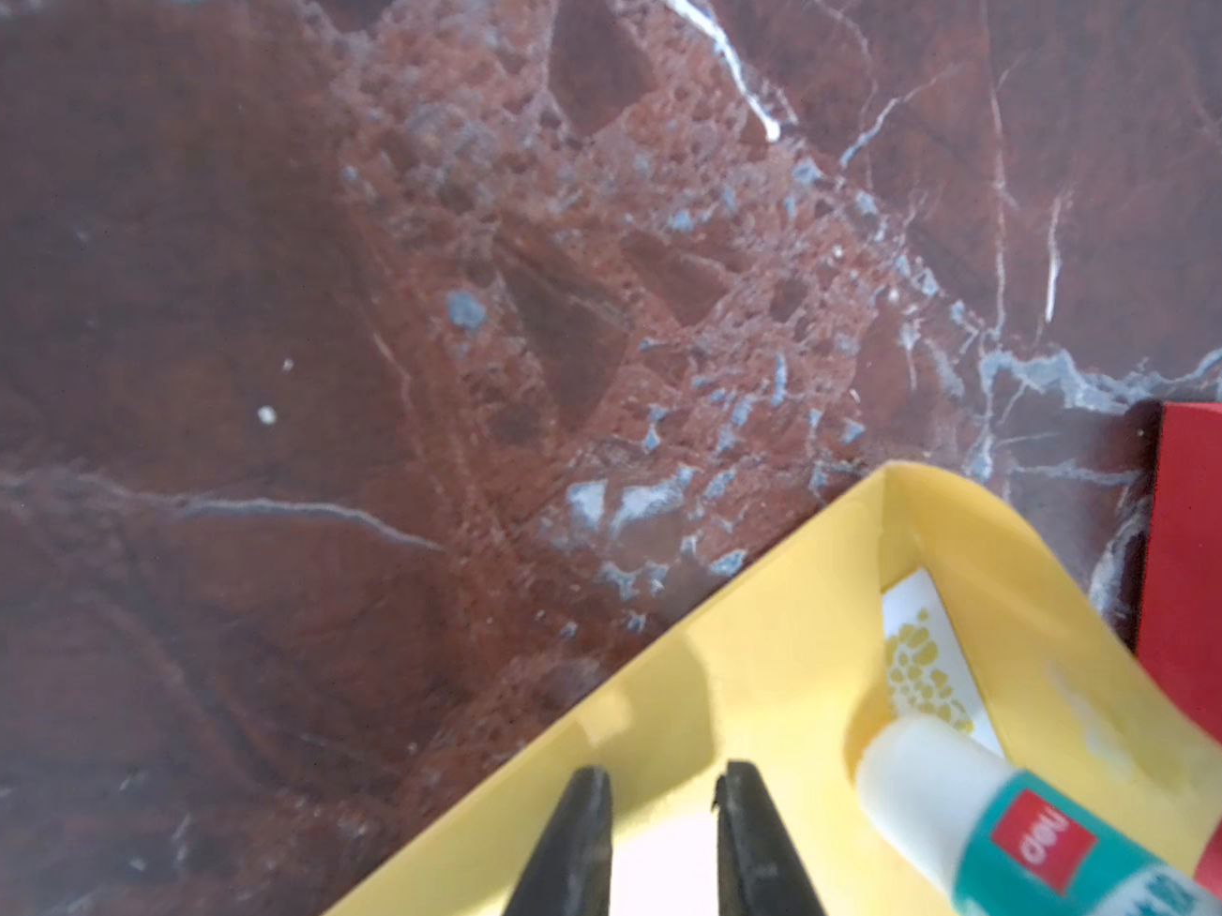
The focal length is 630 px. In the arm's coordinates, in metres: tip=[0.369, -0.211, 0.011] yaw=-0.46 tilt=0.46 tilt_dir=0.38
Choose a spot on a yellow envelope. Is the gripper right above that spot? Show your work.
Yellow envelope: at (741, 681)
Going straight down, the gripper lands at: (653, 778)
Error right in the image ~ 0.015 m
Error up in the image ~ 0.013 m
Image right, in the arm's axes = (cos(yaw), sin(yaw)) = (cos(-0.46), sin(-0.46)) = (0.896, -0.444)
Image up, in the arm's axes = (-sin(yaw), cos(yaw)) = (0.444, 0.896)
Move = error right * image right + error up * image up = 0.015 * (0.896, -0.444) + 0.013 * (0.444, 0.896) = (0.019, 0.005) m
Goal = tip + move = (0.369, -0.211) + (0.019, 0.005) = (0.388, -0.206) m
Distance to move = sqrt(0.019**2 + 0.005**2) = 0.01965 m
Lined up (within 0.02 m)? 0.01965 < 0.02, so yes
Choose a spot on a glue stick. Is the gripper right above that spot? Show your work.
Glue stick: at (1031, 844)
Going straight down, the gripper lands at: (653, 778)
Error right in the image ~ 0.047 m
Error up in the image ~ -0.003 m
Image right, in the arm's axes = (cos(yaw), sin(yaw)) = (cos(-0.46), sin(-0.46)) = (0.896, -0.444)
Image up, in the arm's axes = (-sin(yaw), cos(yaw)) = (0.444, 0.896)
Move = error right * image right + error up * image up = 0.047 * (0.896, -0.444) + (-0.003) * (0.444, 0.896) = (0.041, -0.024) m
Goal = tip + move = (0.369, -0.211) + (0.041, -0.024) = (0.410, -0.235) m
Distance to move = sqrt(0.041**2 + (-0.024)**2) = 0.048 m
Lined up (within 0.02 m)? 0.048 >= 0.02, so no
